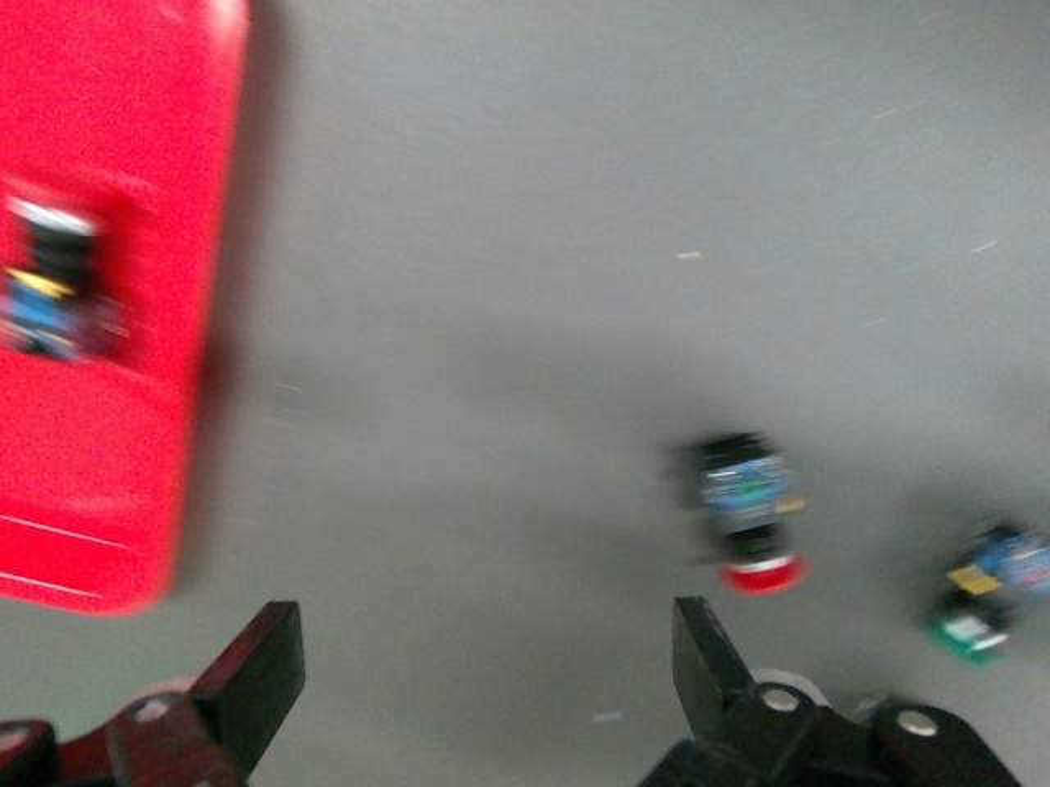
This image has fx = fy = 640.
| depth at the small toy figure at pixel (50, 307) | 26.8 cm |
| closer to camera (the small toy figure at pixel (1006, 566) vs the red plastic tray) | the red plastic tray |
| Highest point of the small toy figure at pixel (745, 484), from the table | 2.9 cm |
